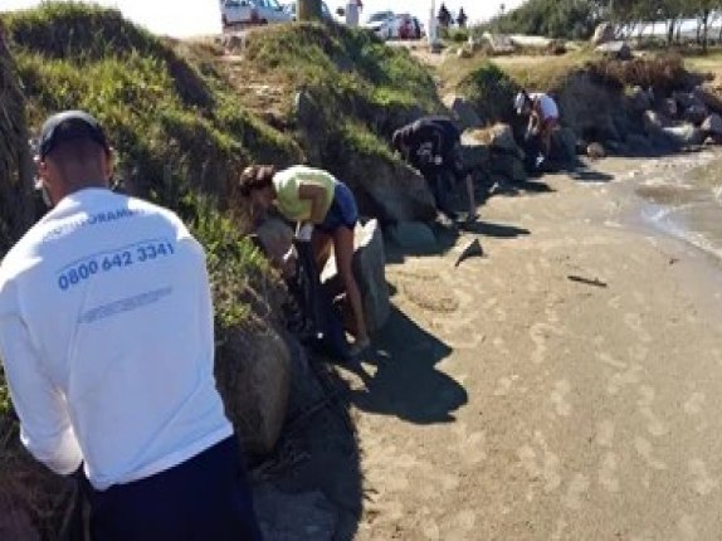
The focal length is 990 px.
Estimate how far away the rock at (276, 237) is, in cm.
780.1
